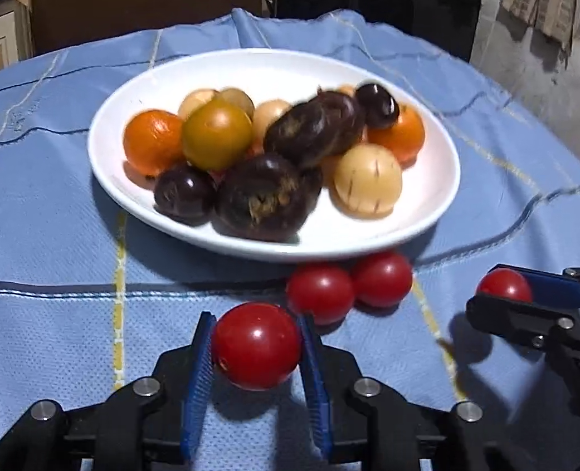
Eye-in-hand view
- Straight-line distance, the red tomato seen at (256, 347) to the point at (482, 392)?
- 128 millimeters
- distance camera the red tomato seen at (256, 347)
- 98 millimeters
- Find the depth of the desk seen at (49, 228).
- 172 millimeters
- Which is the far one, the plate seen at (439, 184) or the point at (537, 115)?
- the point at (537, 115)
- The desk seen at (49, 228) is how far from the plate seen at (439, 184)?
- 247 millimeters
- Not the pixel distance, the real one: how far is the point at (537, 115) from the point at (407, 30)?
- 992 millimeters
